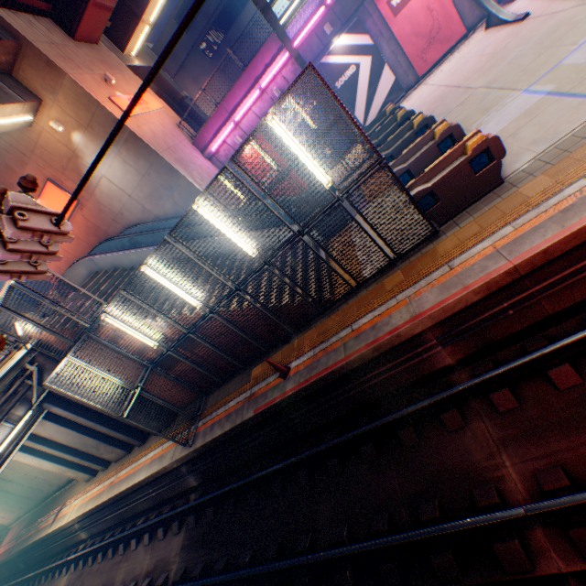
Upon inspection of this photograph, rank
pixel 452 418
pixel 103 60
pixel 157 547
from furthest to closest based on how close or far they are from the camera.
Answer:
pixel 103 60 → pixel 157 547 → pixel 452 418

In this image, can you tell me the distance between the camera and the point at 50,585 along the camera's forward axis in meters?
14.8

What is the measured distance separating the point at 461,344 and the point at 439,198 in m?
3.56

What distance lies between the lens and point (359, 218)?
37.6ft

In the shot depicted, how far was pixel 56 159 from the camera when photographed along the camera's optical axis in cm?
1484

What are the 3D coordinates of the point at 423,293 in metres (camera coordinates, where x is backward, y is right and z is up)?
(-6.72, 2.99, -0.01)

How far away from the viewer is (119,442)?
14.1m

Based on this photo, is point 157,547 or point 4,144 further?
point 4,144

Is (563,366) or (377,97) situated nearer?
(563,366)

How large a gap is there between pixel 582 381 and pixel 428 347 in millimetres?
2512

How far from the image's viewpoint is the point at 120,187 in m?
15.6

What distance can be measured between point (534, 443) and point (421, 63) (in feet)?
59.9

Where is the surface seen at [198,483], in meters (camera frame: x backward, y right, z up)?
(-10.91, -3.53, -7.11)

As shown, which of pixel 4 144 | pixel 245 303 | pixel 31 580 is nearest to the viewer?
pixel 245 303

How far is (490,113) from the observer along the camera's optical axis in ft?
30.0

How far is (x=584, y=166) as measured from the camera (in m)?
5.64

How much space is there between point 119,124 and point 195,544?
11.4 meters

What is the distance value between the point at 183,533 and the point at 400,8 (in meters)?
23.9

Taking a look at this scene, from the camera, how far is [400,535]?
16.3 ft

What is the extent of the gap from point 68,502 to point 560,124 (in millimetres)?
26801

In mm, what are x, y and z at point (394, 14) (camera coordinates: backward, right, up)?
(-14344, 4953, 13649)

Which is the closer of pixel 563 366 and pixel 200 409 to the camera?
pixel 563 366

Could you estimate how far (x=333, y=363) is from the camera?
7.50 meters
